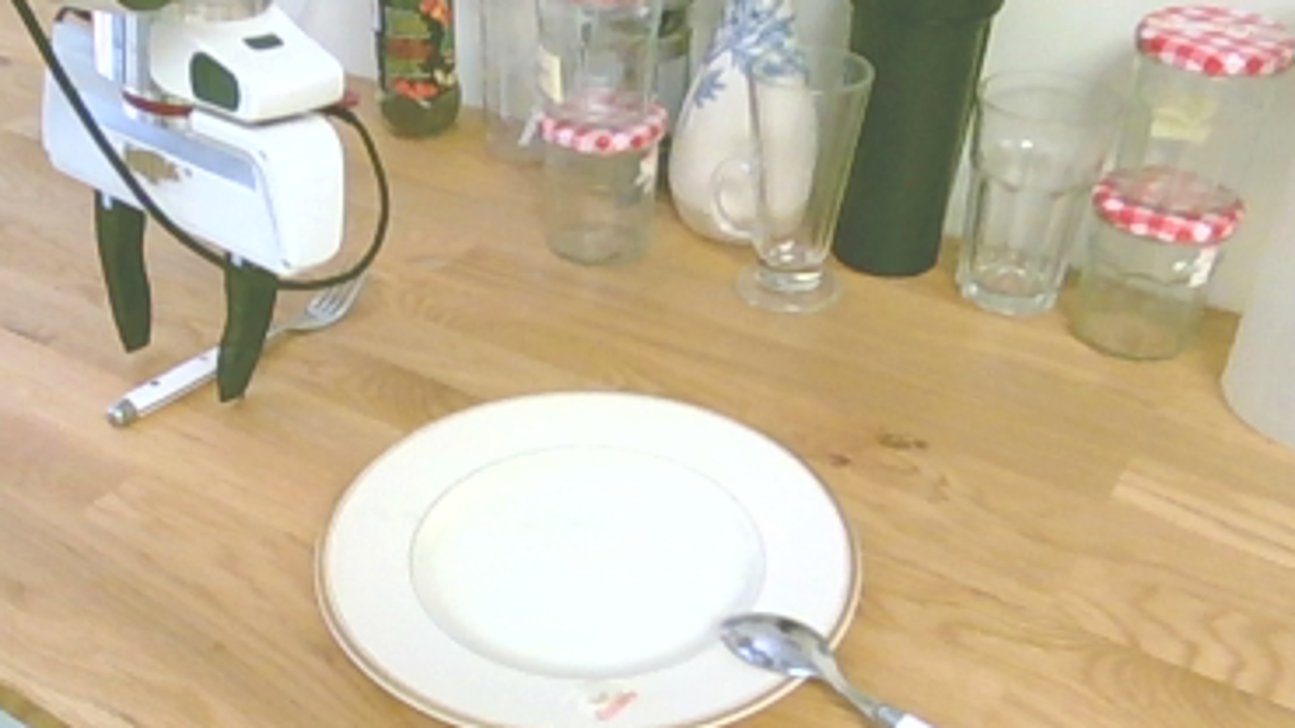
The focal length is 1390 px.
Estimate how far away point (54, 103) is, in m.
0.756
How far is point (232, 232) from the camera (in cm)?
70.7
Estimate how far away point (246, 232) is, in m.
0.701
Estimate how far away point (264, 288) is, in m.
0.740
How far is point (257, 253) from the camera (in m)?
0.702
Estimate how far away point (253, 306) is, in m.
0.741
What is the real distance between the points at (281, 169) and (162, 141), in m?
0.094
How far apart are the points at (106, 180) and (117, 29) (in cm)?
10.8
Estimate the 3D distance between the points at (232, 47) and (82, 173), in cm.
15.2
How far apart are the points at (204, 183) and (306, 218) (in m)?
0.063
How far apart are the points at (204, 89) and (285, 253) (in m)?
0.085
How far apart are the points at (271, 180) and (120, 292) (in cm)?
17.3
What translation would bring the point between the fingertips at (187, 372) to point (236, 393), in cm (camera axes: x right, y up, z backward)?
3.5, -1.5, 3.0
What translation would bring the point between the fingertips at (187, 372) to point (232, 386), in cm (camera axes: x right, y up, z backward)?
3.5, -1.1, 3.7
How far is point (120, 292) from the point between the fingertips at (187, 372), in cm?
5.8
